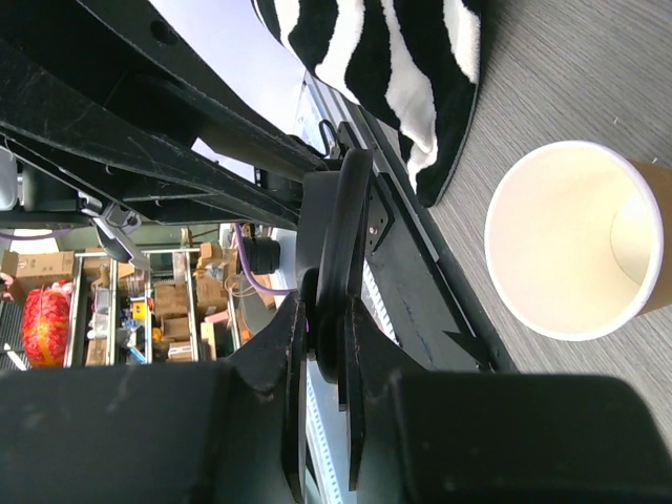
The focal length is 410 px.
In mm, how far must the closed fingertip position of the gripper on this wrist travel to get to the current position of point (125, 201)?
102

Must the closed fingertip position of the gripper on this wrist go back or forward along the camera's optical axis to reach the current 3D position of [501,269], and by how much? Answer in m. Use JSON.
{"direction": "forward", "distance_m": 0.068}

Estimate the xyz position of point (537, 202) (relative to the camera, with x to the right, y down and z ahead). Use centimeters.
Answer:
(10.6, -2.6, 21.7)

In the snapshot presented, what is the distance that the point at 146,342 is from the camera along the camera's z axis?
3.706 meters

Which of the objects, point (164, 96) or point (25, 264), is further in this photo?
point (25, 264)

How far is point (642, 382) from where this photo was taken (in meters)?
0.238

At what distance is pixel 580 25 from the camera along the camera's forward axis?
263 millimetres

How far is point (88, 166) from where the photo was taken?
159mm

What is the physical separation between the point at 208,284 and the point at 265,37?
3606 mm

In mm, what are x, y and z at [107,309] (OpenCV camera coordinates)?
(-2191, 548, 3889)

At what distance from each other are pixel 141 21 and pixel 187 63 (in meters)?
0.019

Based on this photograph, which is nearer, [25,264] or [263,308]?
[263,308]

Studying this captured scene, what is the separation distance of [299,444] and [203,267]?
402.3 centimetres

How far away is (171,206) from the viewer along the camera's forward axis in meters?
0.194

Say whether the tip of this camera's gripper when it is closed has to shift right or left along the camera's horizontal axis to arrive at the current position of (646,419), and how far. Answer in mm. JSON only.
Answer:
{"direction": "right", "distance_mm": 27}

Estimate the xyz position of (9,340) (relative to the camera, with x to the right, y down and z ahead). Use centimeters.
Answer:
(-284.3, 77.3, 353.1)

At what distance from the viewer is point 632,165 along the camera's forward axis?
153mm

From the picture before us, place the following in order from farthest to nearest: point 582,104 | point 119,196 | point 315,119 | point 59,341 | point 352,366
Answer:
point 59,341, point 315,119, point 582,104, point 119,196, point 352,366

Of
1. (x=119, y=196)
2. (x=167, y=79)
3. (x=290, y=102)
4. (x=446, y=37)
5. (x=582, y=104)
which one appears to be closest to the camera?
(x=167, y=79)

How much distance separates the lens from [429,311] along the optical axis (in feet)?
1.407

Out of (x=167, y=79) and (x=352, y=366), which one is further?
(x=167, y=79)

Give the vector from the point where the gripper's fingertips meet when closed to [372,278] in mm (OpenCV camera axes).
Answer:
(48, 18, 393)

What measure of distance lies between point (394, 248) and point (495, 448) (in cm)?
46.3

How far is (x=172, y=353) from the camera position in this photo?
3741 millimetres

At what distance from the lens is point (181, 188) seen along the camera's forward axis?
168mm

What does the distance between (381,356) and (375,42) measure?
0.318 m

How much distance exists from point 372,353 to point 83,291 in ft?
15.019
